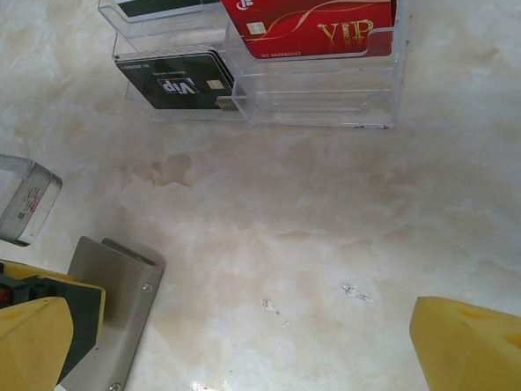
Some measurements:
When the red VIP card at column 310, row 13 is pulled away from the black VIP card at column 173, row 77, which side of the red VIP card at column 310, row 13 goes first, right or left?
right
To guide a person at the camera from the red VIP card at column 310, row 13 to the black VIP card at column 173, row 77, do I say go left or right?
left
